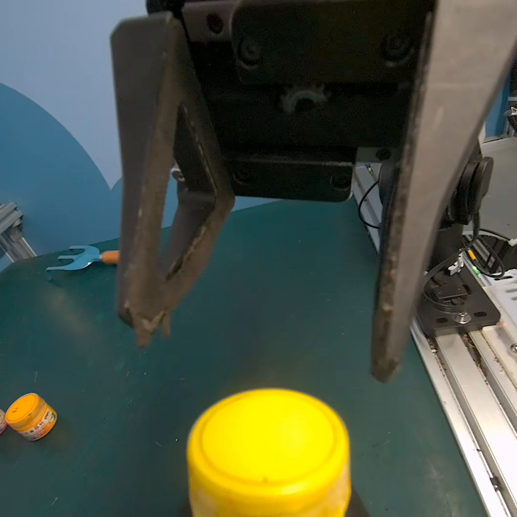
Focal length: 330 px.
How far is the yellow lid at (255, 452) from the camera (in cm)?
6.8
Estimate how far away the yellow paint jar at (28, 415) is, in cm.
31.6
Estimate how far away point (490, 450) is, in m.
0.24
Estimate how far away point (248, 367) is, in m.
0.34
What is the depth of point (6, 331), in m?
0.48
